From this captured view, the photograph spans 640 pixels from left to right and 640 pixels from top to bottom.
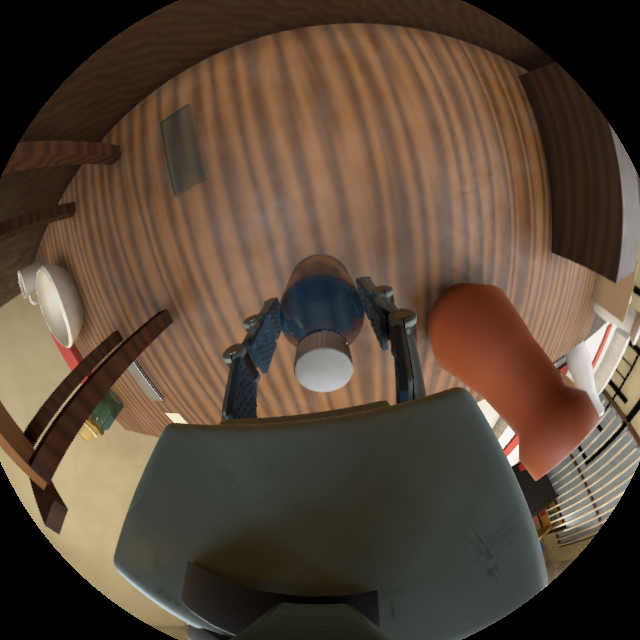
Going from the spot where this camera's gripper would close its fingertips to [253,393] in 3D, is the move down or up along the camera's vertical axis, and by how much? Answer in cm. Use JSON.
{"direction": "down", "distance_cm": 5.1}

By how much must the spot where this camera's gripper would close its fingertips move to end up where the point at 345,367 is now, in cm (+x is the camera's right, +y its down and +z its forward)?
(1.4, 3.3, -6.3)

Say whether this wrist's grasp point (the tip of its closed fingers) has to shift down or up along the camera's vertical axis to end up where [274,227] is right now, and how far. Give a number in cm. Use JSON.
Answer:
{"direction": "up", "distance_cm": 9.8}

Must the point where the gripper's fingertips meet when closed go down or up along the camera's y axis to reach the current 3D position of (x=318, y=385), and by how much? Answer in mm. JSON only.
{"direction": "down", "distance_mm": 45}

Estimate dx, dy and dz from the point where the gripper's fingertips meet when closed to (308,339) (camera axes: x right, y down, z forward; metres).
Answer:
(-0.005, 0.019, -0.058)

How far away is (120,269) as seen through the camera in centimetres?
23.6

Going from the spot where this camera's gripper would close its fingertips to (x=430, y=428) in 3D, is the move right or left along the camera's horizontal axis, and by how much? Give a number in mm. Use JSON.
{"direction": "right", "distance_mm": 24}

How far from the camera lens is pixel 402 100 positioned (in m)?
0.140

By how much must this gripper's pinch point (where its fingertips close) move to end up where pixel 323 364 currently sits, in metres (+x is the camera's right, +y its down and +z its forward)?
(0.003, 0.031, -0.064)

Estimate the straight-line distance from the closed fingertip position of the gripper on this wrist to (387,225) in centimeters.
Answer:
14.0

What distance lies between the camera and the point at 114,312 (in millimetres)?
275

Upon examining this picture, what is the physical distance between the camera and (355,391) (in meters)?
0.347

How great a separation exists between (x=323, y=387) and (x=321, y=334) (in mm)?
30

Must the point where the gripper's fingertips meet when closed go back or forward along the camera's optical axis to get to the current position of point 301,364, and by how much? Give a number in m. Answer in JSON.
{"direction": "back", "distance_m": 0.064}

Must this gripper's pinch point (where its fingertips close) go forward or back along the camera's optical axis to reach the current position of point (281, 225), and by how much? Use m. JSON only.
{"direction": "forward", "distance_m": 0.053}

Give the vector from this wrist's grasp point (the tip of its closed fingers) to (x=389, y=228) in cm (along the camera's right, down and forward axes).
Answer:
(8.3, -9.9, 5.3)

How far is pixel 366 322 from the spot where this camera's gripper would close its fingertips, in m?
0.130

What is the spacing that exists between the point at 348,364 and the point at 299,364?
2.5cm

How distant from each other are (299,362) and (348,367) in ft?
0.084

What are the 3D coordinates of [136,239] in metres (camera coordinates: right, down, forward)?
(-0.278, -0.122, 0.217)
